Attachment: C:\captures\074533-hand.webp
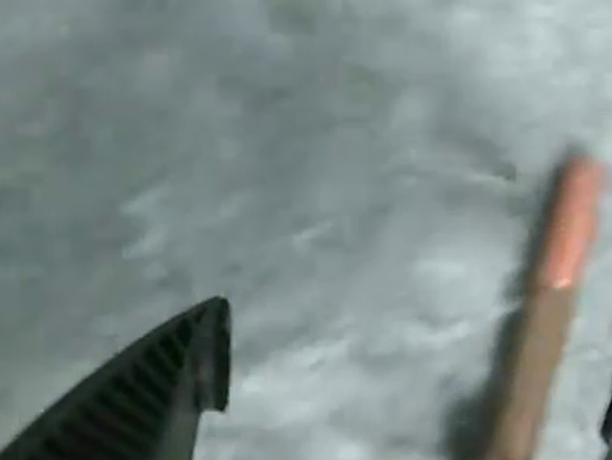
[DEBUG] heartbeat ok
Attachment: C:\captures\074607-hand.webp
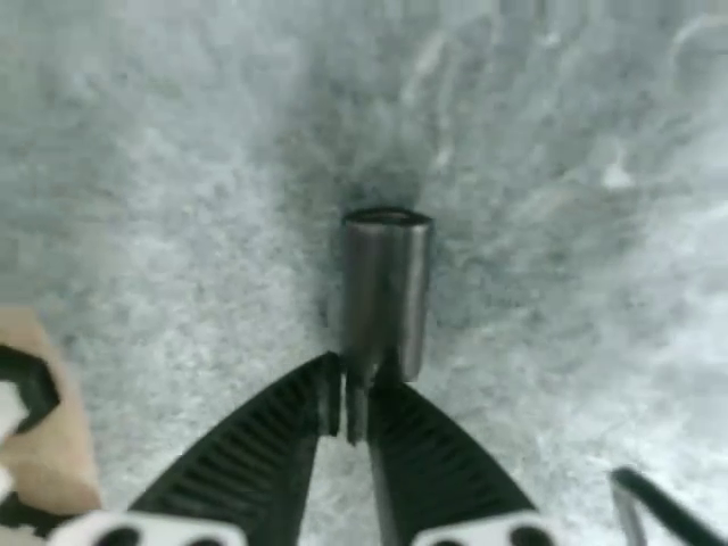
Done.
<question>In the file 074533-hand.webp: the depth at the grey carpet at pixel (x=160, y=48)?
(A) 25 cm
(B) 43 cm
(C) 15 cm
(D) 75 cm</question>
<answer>(C)</answer>
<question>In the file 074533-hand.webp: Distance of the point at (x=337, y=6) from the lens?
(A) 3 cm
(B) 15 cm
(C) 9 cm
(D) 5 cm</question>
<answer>(B)</answer>
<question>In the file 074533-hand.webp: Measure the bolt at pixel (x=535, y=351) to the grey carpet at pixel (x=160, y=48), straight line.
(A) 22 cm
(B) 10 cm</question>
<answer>(B)</answer>
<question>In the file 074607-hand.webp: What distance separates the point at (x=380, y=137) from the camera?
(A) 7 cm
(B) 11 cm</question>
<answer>(B)</answer>
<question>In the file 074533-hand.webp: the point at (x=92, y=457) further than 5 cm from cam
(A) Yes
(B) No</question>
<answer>(A)</answer>
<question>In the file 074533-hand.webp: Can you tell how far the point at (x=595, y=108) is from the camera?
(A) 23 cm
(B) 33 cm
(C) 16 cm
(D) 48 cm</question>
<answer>(C)</answer>
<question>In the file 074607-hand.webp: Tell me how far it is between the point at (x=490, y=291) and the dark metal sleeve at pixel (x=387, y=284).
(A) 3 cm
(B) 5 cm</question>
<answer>(A)</answer>
